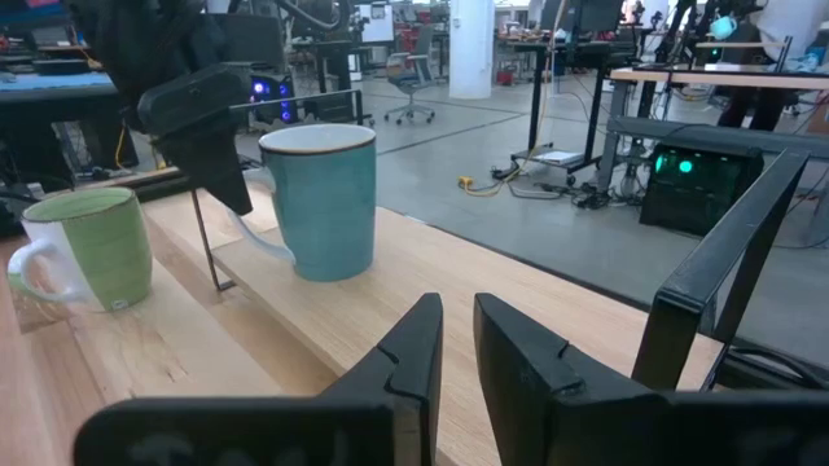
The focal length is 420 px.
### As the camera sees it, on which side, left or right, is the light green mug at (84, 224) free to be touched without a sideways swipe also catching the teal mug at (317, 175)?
left

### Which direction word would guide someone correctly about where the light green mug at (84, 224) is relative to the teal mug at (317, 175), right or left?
left

